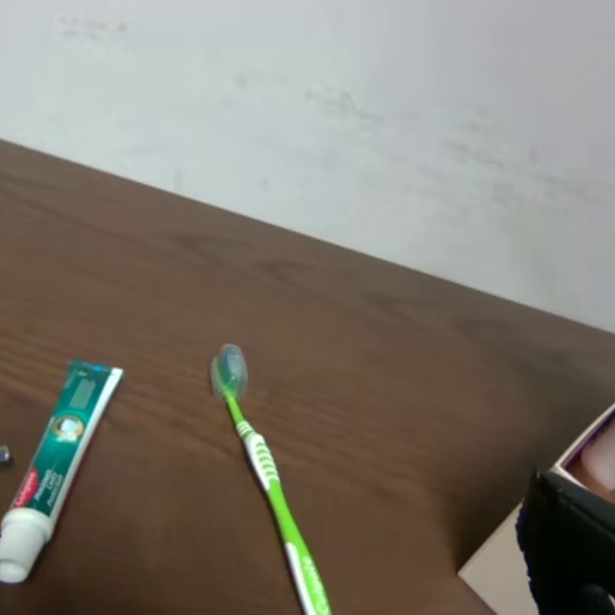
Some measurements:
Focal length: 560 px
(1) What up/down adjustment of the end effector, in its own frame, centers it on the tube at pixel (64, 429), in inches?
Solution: down: 4.2
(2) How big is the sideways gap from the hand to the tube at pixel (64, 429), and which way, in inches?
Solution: left: 3.6
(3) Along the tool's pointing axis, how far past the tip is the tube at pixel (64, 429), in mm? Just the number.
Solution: 154
